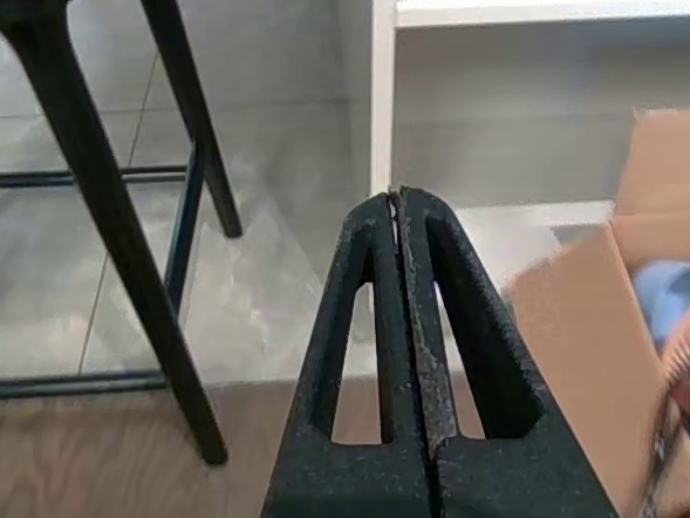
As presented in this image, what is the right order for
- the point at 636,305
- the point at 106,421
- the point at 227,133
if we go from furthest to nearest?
the point at 227,133, the point at 106,421, the point at 636,305

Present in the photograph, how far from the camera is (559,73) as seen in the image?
102.3 centimetres

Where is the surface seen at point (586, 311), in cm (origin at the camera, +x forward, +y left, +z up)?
(70.5, -22.4, -4.8)

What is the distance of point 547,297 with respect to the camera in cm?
74.9

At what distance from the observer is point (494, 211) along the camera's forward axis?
90.8cm

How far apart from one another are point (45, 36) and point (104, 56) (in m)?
0.981

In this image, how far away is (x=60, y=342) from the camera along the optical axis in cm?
93.9

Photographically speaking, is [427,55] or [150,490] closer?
[150,490]

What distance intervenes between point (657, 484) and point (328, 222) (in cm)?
62.5

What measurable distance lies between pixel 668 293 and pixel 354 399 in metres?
0.355

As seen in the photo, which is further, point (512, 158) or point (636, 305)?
point (512, 158)

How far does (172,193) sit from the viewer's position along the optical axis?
3.726ft

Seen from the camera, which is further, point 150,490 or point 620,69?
point 620,69

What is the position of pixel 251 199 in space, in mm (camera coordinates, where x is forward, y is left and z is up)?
(1124, 141, 89)

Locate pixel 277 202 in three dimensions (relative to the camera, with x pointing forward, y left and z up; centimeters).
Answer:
(111.8, 10.2, 8.5)

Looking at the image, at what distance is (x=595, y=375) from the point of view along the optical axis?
65.8cm

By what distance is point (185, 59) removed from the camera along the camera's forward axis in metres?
0.834

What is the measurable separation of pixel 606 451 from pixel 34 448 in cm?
60.1

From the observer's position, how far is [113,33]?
4.913ft

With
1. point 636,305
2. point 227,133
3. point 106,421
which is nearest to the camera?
point 636,305

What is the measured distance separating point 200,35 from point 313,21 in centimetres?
22.7

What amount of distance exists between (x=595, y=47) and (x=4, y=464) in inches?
34.82

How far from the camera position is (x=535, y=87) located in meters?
1.036
